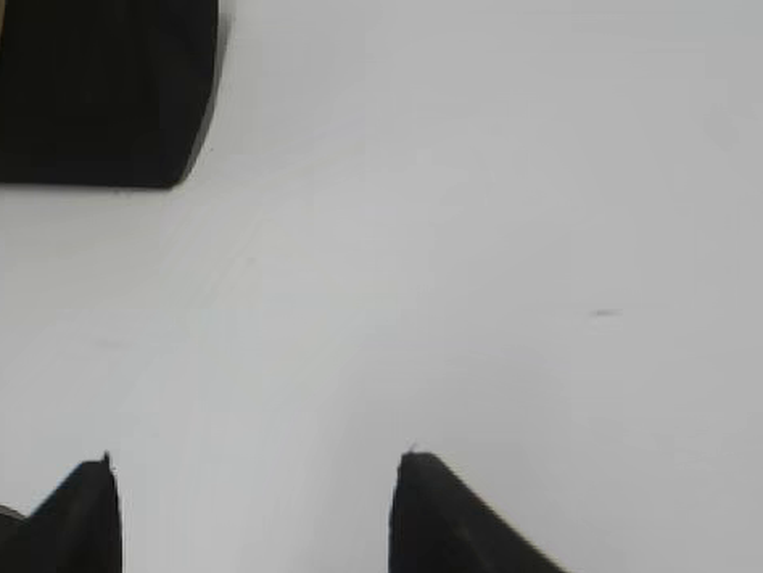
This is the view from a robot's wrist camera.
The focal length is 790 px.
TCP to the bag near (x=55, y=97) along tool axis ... 0.297 m
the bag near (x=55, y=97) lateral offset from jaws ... 0.090 m to the left
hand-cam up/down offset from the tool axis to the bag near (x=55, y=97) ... 0.030 m up
